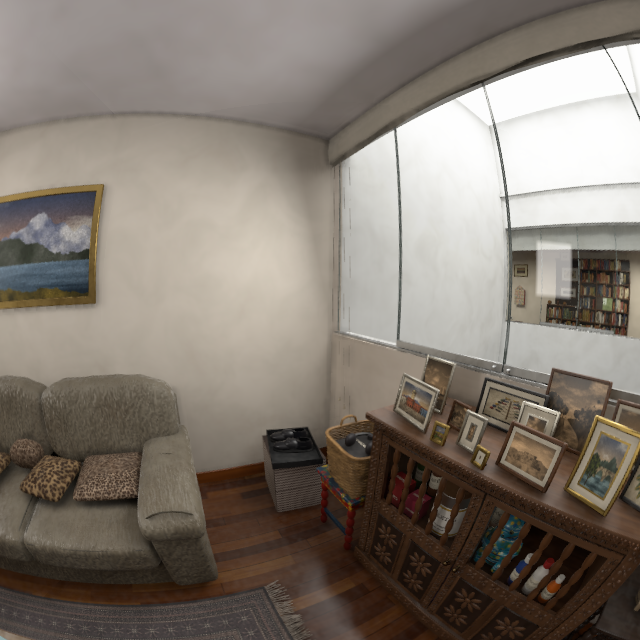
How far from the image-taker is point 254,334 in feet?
6.009

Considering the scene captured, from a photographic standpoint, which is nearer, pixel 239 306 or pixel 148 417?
pixel 148 417

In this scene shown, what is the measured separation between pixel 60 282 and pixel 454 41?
2496 mm

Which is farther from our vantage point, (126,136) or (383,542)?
(126,136)

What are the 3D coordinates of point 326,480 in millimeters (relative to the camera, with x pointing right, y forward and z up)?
(34, 1296, -843)

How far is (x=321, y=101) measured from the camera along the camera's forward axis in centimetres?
139.6

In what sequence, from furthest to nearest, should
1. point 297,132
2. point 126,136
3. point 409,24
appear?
point 297,132, point 126,136, point 409,24

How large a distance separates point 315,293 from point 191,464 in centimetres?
139.5

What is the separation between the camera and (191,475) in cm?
103.2

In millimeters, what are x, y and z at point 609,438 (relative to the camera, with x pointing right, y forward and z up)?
(674, 349, -276)

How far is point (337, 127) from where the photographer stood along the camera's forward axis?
1.722m

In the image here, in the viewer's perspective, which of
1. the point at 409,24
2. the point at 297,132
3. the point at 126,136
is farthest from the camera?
the point at 297,132

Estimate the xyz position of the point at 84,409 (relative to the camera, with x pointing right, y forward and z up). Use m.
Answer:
(-1.273, 1.070, -0.484)

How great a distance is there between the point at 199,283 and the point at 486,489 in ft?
5.746

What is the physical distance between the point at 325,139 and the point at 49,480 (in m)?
2.836

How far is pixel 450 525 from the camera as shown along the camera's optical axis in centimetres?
67.2

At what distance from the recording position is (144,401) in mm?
1246

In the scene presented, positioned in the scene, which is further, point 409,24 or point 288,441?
point 288,441

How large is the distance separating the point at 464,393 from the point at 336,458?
672mm

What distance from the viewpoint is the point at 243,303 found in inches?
69.84

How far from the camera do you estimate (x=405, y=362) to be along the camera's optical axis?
1446 millimetres

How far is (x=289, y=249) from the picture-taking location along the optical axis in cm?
188.7

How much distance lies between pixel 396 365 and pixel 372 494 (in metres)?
0.719
